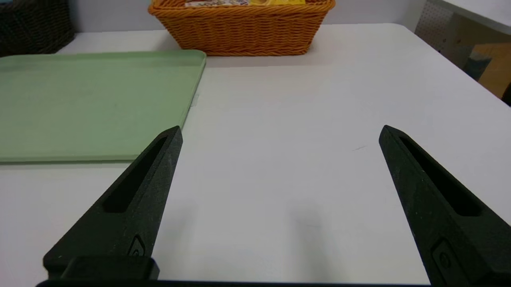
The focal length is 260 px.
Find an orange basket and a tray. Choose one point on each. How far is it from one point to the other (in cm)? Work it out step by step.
Orange basket: at (243, 32), depth: about 41.6 cm
Tray: at (92, 104), depth: about 34.5 cm
Difference in the image plane: about 23.6 cm
Depth difference = 41.6 - 34.5 = 7.1 cm
Straight-line distance = sqrt(difference in the image plane^2 + depth difference^2) = sqrt(23.6^2 + 7.1^2) = 24.6 cm
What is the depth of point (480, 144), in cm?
26.8
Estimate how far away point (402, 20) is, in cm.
57.4
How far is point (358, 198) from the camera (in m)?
0.22
